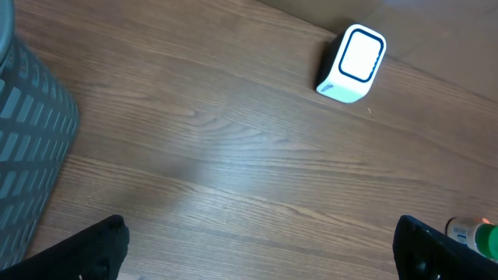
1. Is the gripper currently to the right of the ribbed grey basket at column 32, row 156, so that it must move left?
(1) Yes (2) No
1
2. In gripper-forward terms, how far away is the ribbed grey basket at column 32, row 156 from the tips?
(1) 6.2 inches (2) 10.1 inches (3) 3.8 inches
1
